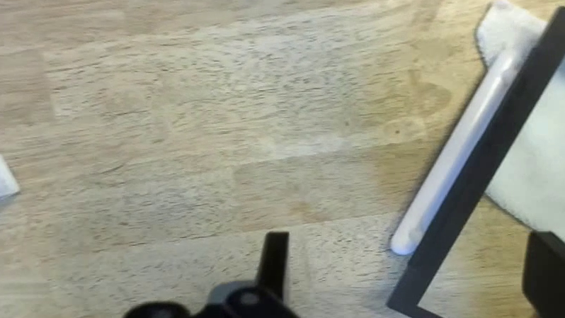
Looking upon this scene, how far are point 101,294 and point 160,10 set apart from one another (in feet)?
0.884

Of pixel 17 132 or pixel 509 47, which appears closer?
pixel 509 47

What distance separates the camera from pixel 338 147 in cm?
47.2

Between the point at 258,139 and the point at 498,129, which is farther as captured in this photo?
the point at 258,139

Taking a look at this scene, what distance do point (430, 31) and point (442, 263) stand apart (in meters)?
0.213

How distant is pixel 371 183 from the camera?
472 millimetres

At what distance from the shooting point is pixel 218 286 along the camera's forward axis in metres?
0.485

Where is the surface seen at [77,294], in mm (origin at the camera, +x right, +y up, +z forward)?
(-196, -131, 504)

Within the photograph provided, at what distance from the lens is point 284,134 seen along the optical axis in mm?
475

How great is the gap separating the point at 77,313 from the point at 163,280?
0.298ft

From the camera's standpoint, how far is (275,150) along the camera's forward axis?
476mm

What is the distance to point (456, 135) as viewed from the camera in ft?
1.459

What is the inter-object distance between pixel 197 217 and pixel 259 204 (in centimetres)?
6.0

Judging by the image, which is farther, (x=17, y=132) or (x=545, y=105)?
(x=17, y=132)

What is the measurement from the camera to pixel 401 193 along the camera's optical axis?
18.54 inches

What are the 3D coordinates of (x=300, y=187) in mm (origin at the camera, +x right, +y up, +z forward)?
(17, -26, 478)

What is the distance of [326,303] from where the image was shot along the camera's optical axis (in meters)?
0.485

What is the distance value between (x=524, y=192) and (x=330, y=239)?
0.180 m

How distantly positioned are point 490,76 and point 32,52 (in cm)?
40.5

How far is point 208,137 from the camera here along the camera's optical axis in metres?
0.480

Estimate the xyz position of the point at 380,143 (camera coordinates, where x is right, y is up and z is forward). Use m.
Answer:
(0.089, 0.014, 0.469)
